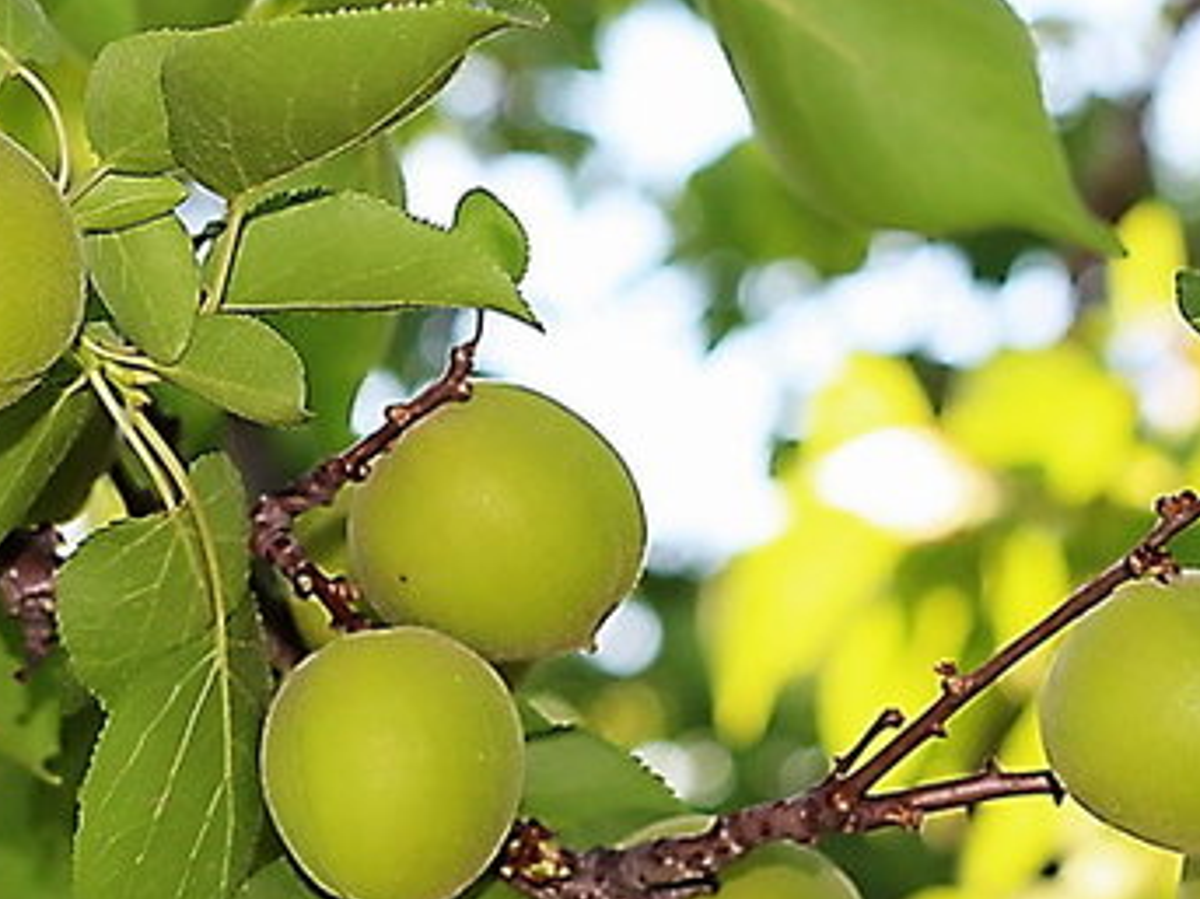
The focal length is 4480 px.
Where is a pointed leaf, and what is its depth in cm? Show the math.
Position in the image: (274, 89)
Edges: (89, 131), (512, 26)
Span in pixels = sqrt((512 - 89)**2 + (131 - 26)**2) = 436 px
Real span ~ 5.0 cm
Distance from the camera = focal length * real span / span in pixels = 4480 * 5.0 / 436 = 51.4 cm
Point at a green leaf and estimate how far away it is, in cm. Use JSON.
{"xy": [162, 729], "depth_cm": 55.0}
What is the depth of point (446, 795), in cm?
54.5
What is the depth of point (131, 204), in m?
0.53
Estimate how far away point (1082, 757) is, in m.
0.57
